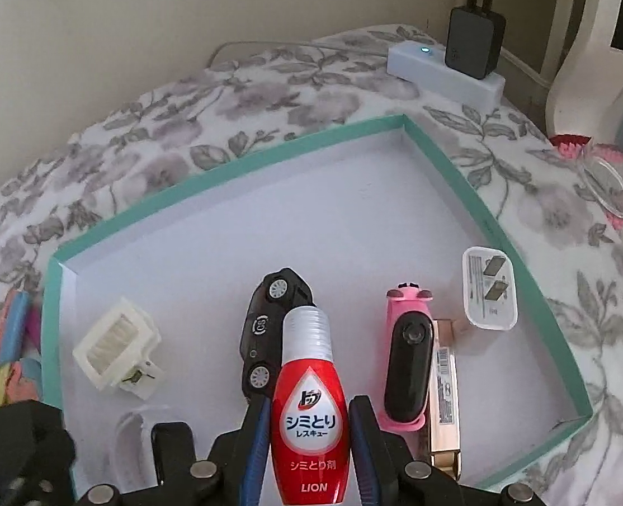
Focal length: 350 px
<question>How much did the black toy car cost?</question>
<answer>Can't tell from the photo</answer>
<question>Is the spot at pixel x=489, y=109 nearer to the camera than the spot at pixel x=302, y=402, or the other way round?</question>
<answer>The spot at pixel x=302, y=402.</answer>
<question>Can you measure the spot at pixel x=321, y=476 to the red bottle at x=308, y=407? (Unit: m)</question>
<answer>0.024 m.</answer>
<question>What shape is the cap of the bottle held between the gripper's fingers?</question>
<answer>Roughly cylindrical</answer>
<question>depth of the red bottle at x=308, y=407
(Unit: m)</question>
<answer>0.105 m.</answer>
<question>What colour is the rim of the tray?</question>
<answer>The rim of the tray is teal green.</answer>
